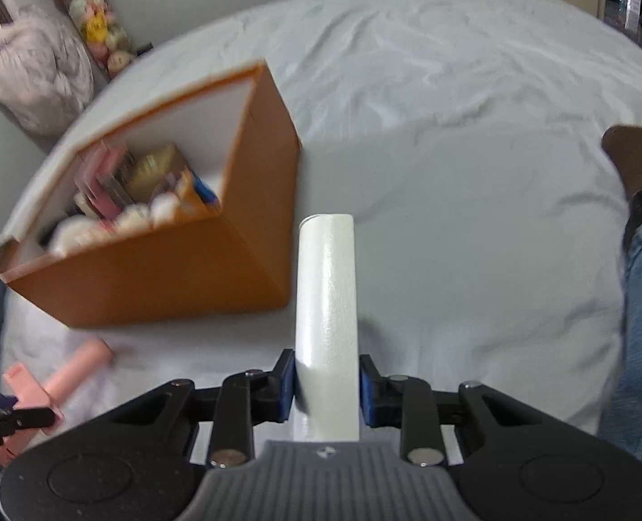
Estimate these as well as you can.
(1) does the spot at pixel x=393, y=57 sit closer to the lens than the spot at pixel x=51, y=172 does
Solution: Yep
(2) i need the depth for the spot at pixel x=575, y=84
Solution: Approximately 36.0 cm
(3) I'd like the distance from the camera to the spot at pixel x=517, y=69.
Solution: Approximately 40.2 cm
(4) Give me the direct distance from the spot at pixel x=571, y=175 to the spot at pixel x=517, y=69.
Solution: Approximately 24.8 cm
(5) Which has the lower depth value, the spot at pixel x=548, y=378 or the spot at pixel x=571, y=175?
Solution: The spot at pixel x=548, y=378
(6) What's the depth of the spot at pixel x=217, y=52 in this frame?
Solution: Approximately 71.9 cm
